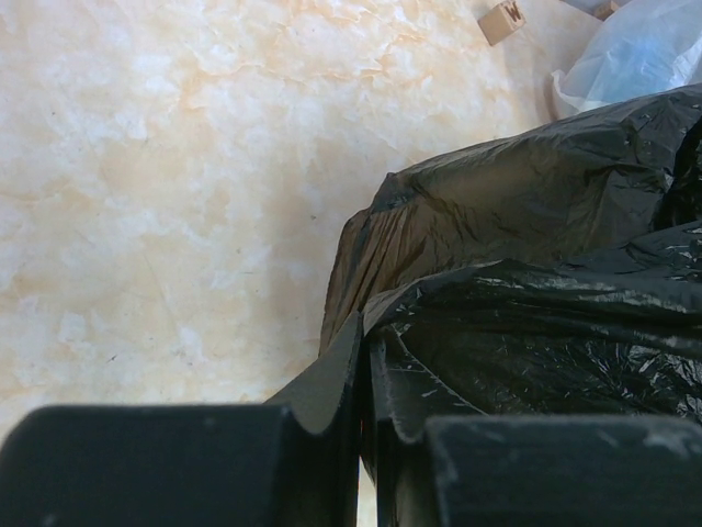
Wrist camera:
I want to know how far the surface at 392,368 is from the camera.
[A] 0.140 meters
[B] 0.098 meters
[B] 0.098 meters
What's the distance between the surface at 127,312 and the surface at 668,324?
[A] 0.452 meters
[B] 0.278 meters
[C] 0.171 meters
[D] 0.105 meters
[B] 0.278 meters
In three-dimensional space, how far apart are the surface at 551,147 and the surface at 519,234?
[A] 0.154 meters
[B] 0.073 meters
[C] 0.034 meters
[C] 0.034 meters
